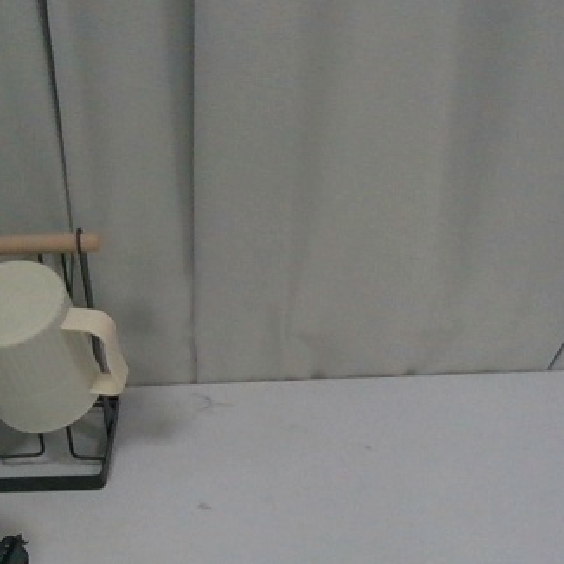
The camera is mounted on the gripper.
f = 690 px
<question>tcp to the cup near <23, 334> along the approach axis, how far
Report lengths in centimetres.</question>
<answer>roughly 30.0 centimetres</answer>
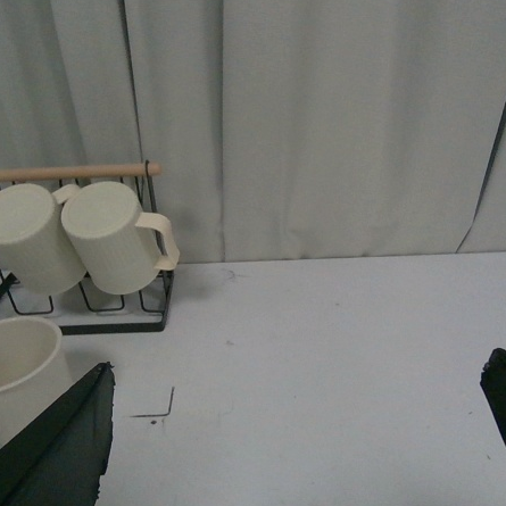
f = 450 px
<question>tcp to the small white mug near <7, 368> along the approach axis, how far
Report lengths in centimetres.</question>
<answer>roughly 22.6 centimetres</answer>
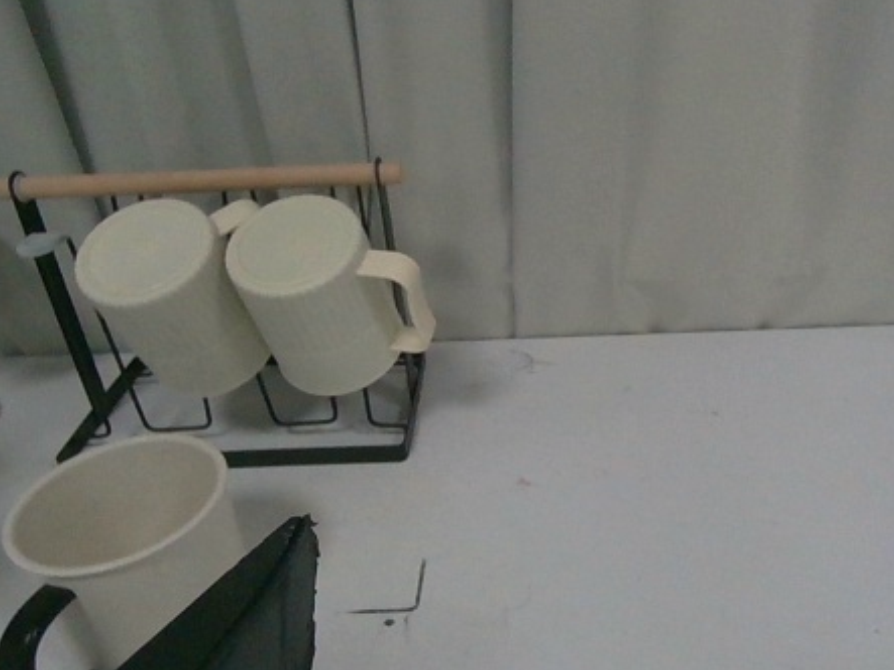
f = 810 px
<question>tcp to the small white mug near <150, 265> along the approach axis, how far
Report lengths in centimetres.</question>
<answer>roughly 30.8 centimetres</answer>
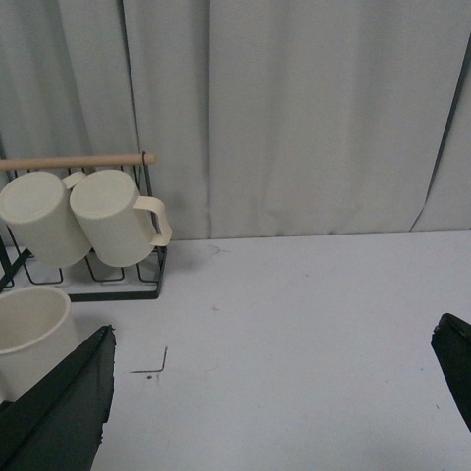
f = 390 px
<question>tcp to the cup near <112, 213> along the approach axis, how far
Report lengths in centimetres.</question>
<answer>roughly 29.8 centimetres</answer>
